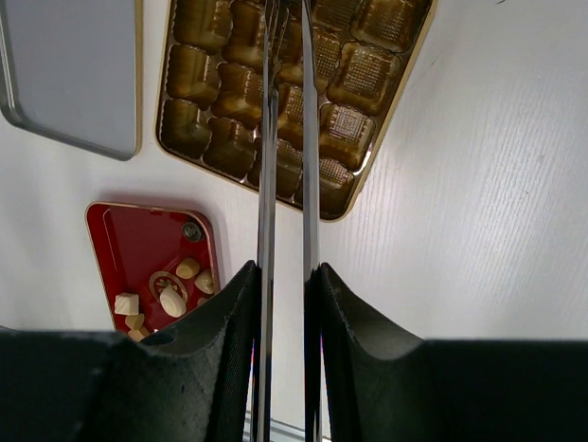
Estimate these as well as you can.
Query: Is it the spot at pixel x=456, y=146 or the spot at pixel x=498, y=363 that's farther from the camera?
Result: spot at pixel x=456, y=146
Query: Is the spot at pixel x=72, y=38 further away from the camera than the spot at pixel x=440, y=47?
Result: yes
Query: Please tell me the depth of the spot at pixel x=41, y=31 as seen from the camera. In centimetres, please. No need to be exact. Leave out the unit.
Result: 37
